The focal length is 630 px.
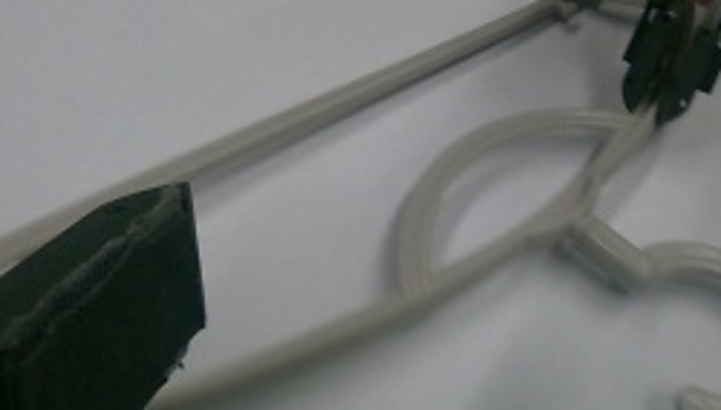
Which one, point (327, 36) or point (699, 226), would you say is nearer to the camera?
point (699, 226)

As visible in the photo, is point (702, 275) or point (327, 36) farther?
point (327, 36)

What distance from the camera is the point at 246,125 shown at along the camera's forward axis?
0.836ft

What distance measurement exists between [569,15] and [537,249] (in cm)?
15.6

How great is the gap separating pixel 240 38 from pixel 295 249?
0.124m

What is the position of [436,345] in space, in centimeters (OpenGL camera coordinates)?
(2.4, -4.2, -19.2)

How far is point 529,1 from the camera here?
1.048ft

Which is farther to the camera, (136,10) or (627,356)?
(136,10)

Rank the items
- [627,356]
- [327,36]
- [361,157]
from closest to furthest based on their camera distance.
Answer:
[627,356] → [361,157] → [327,36]

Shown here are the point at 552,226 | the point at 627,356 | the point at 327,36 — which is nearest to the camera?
the point at 627,356

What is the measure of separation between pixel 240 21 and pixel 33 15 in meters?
0.092

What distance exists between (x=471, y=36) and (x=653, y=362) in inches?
6.76

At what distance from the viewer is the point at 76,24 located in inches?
11.74

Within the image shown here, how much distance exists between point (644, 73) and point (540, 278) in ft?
0.318

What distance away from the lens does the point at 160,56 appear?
0.283 metres

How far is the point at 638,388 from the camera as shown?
181 mm

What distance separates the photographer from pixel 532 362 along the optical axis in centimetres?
18.7

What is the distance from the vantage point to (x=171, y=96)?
26.6 cm

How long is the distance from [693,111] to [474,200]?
0.119 meters

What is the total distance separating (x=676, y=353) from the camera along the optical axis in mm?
187

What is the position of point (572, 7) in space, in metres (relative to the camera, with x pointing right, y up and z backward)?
(0.112, 0.104, -0.312)

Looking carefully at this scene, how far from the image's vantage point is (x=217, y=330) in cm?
19.6

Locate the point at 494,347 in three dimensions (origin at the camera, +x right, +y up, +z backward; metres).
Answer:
(0.041, -0.043, -0.190)
